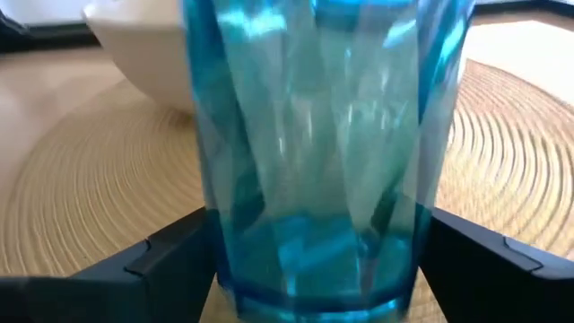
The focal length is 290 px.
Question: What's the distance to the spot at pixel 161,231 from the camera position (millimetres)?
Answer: 78 millimetres.

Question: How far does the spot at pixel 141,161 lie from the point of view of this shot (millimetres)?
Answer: 188 millimetres.

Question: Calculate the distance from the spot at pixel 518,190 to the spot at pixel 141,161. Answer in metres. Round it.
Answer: 0.22 metres.

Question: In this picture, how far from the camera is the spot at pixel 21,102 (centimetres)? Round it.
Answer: 28 centimetres.

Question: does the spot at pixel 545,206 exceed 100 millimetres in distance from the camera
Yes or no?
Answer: Yes.

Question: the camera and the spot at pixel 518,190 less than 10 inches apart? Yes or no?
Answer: Yes.

